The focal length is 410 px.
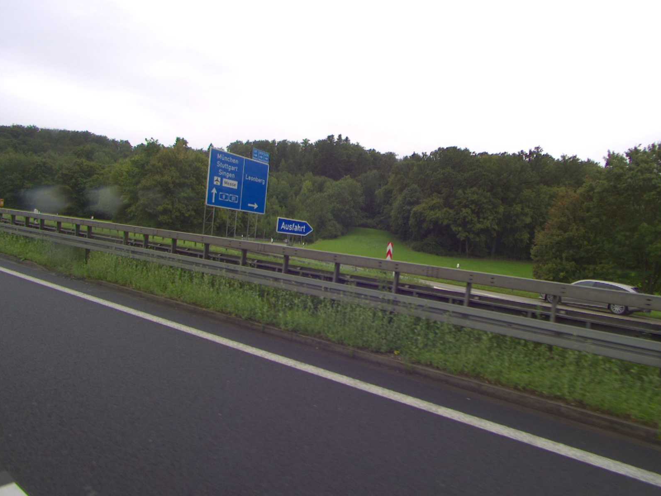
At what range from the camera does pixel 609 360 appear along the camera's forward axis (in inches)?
216

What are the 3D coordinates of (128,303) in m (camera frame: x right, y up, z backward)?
(-4.25, -1.13, -8.77)

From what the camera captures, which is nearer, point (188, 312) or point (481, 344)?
point (481, 344)

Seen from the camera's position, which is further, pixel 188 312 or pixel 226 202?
pixel 226 202

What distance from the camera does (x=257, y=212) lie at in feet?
113

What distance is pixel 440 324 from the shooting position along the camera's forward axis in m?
6.57

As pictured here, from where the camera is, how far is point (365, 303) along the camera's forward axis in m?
7.16

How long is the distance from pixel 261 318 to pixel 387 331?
2.48 m

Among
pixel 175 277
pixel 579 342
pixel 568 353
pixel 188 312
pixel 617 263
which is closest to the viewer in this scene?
pixel 579 342

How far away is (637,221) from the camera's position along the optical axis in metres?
23.5

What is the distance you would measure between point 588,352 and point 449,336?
1851mm

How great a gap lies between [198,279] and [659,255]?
25443mm

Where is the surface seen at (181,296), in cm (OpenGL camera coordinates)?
(-339, -106, -946)

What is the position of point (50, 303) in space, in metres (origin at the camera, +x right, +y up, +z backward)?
(-5.07, -0.97, -7.61)

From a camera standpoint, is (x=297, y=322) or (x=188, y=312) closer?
(x=297, y=322)

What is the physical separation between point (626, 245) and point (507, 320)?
2721 centimetres

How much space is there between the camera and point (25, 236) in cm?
1602

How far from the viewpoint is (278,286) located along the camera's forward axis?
8457 mm

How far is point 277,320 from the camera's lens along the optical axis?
7.71m

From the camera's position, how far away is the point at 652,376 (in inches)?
201

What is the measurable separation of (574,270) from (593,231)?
2631 mm

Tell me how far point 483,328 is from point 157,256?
8256 mm

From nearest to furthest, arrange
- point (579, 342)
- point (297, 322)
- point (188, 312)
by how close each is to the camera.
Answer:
point (579, 342)
point (297, 322)
point (188, 312)
